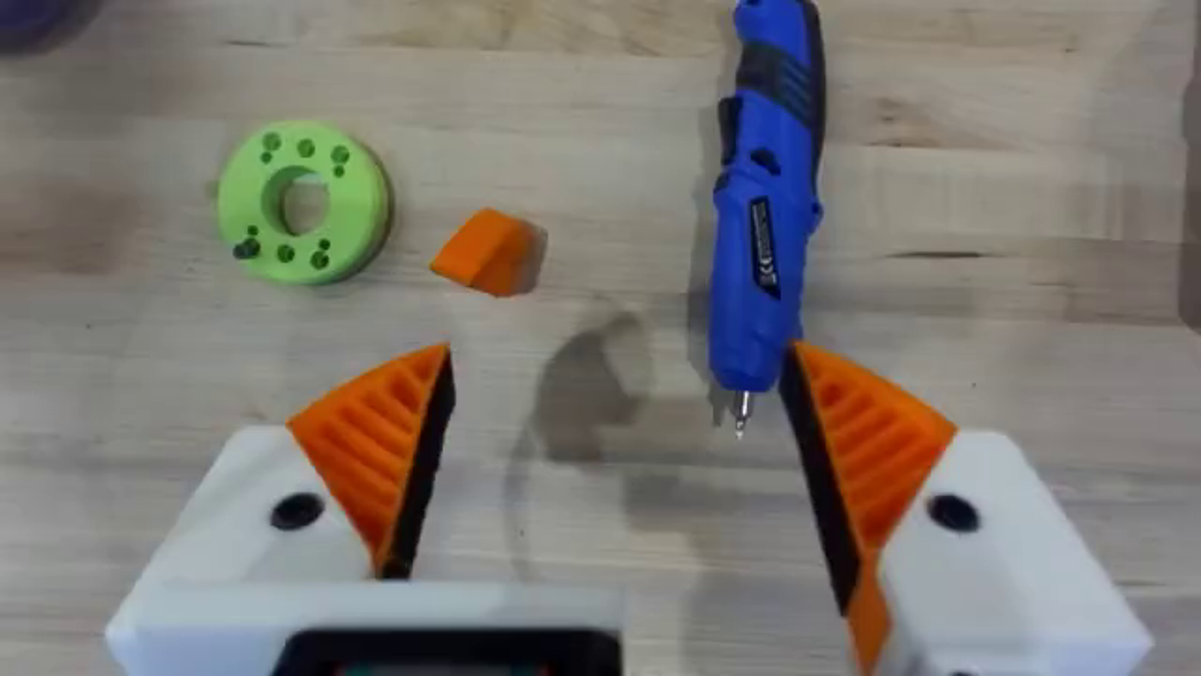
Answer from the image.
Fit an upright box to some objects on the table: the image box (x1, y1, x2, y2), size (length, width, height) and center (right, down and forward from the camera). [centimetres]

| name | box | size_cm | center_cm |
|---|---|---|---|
| orange plastic block | [430, 208, 535, 297] | [3.8, 2.4, 8.8] | [-5.3, -4.2, 33.9] |
| green plastic ring | [218, 120, 390, 284] | [9.1, 8.3, 2.2] | [-15.9, -7.3, 37.8] |

